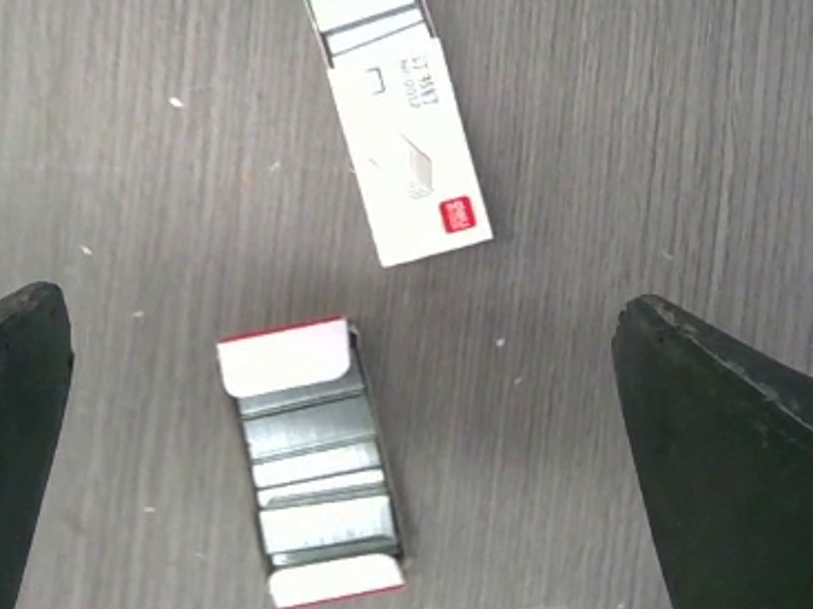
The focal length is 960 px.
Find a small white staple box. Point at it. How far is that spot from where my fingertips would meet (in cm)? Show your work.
Where the fingertips would meet: at (339, 316), depth ≈ 14.9 cm
Small white staple box: at (393, 89), depth ≈ 24.8 cm
Ahead = object depth - fingertip depth = 24.8 - 14.9 = 9.9 cm
Right of the fingertips ≈ 1.2 cm
Down from the fingertips ≈ -4.7 cm
Total distance = √(ahead² + right² + down²) = √(9.9² + 1.2² + (-4.7)²) = 11.0 cm
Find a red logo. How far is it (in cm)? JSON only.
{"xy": [457, 211], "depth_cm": 24.6}
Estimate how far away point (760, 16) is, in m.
0.257
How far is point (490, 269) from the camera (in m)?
0.265
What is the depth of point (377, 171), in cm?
24.8
